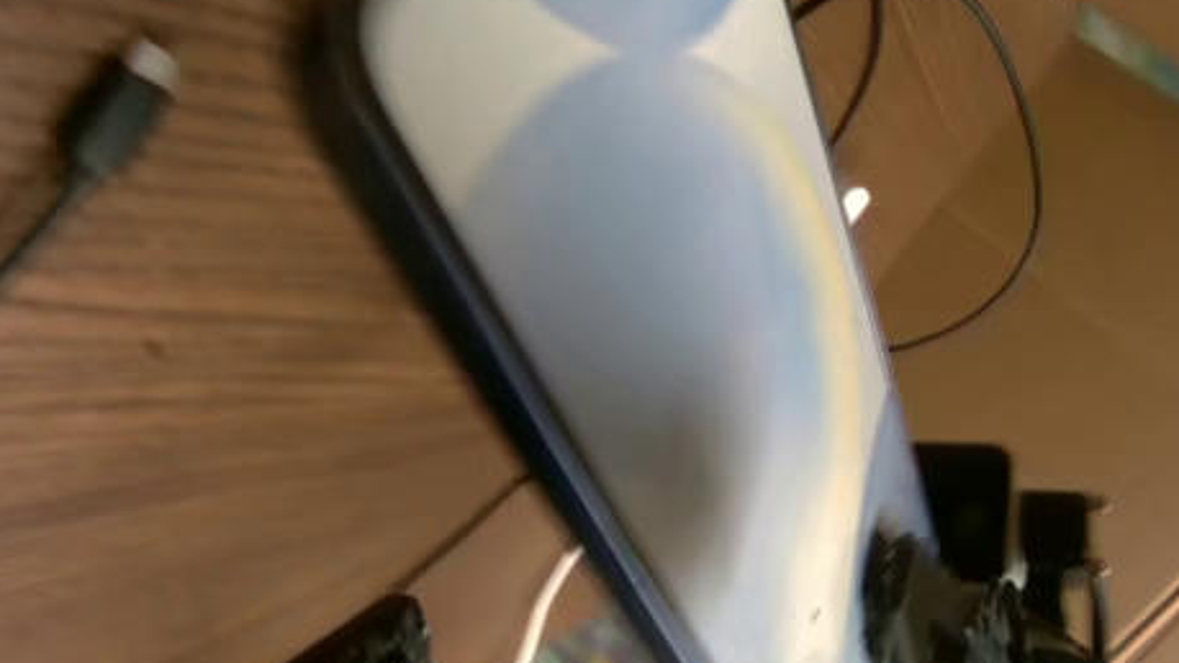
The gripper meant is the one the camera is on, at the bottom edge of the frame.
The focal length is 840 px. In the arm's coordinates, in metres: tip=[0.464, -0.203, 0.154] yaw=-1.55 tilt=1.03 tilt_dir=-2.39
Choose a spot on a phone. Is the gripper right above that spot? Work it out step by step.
Phone: pixel (563, 109)
Going straight down, the gripper lands at: (690, 621)
Error right in the picture ≈ 0.022 m, ignoring height (the point only appears left of the landing spot because of the viewpoint)
Error up in the picture ≈ 0.041 m
Picture right, in the arm's axes = (cos(yaw), sin(yaw)) = (cos(-1.55), sin(-1.55)) = (0.021, -1.000)
Picture up, in the arm's axes = (-sin(yaw), cos(yaw)) = (1.000, 0.021)
Move = error right × picture right + error up × picture up = 0.022 × (0.021, -1.000) + 0.041 × (1.000, 0.021) = (0.041, -0.021) m
Target = tip + move = (0.464, -0.203) + (0.041, -0.021) = (0.505, -0.224) m
Distance to move = √(0.041² + (-0.021)²) = 0.046 m
Lined up (within 0.02 m)? 0.046 ≥ 0.02, so no
